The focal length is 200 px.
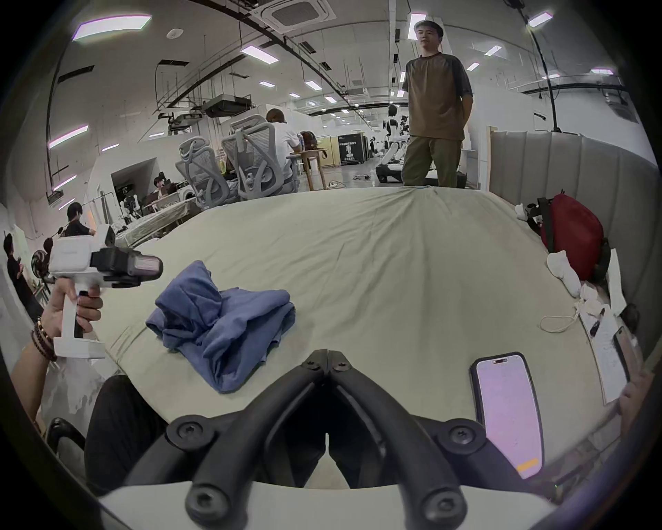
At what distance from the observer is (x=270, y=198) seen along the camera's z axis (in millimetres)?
1135

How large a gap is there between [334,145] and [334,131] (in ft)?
2.422

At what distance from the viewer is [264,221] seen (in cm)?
72.8

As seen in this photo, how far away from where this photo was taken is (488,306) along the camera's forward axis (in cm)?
23.9

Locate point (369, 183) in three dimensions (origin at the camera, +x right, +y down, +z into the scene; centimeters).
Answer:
(75.6, -162.5, 362.7)

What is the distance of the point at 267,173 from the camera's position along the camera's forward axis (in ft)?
4.658

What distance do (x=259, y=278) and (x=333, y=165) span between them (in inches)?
280.94

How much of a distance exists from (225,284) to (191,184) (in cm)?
183.0

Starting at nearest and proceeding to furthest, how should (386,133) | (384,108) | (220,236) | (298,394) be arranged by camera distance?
(298,394)
(220,236)
(386,133)
(384,108)

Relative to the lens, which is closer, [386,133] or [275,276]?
[275,276]

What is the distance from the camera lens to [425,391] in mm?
167

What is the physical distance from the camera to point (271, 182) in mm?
1470

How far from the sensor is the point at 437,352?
202 millimetres

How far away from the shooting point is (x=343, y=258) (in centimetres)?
41.4

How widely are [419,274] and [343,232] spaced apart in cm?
25.3

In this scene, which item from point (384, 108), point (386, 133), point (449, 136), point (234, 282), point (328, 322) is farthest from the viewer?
point (384, 108)

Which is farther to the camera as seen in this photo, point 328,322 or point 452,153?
point 452,153

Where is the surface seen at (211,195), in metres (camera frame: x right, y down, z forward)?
(-1.169, -0.678, 1.605)

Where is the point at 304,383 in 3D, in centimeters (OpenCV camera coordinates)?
(-1.1, 4.9, 7.1)

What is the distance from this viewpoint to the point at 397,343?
0.745 feet

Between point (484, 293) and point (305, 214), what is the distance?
2.049 ft

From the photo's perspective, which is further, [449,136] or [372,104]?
[372,104]

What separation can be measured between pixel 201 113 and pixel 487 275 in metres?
8.657
